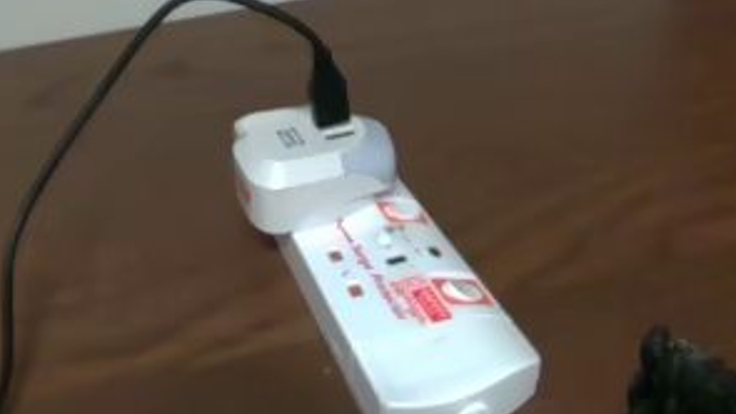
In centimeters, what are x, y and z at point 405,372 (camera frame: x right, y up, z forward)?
(1.1, -5.6, 29.3)

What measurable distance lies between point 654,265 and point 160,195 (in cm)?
23.1

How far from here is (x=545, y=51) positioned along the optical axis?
55.0 centimetres

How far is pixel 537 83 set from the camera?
51.3 centimetres

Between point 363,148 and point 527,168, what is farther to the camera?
point 527,168

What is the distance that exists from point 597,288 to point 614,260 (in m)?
0.022

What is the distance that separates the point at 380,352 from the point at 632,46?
33.9 centimetres

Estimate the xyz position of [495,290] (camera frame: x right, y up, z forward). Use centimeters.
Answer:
(5.1, -3.4, 36.5)

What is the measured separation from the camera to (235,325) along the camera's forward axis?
0.340m

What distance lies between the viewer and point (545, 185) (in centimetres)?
42.8

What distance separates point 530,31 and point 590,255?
232mm

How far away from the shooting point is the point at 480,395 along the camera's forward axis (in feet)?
0.956

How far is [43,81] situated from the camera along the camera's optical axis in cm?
51.3

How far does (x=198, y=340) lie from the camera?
332 mm

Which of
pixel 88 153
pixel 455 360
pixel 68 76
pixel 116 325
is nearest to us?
pixel 455 360

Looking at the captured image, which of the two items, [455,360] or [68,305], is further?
[68,305]

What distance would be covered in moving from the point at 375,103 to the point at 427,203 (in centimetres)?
10.0

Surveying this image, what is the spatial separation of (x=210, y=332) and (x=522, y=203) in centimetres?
16.9

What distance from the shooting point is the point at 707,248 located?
1.285 ft

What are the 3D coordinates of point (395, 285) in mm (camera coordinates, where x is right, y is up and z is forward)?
(9, -30, 327)

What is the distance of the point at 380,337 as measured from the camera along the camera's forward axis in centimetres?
30.6

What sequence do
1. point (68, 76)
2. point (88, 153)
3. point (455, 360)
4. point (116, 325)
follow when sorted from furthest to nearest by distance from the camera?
point (68, 76) > point (88, 153) > point (116, 325) > point (455, 360)

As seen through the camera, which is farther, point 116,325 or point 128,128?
point 128,128
